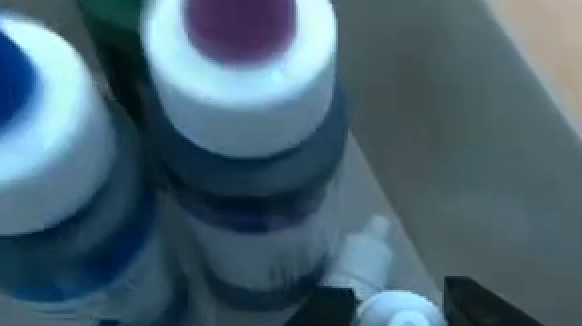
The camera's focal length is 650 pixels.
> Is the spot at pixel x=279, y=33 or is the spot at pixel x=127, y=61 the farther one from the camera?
The spot at pixel x=127, y=61
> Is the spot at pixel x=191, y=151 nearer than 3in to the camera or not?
No
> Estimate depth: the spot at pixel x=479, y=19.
4.8in
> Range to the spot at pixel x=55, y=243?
3.8in
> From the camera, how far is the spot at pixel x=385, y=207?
7.2in
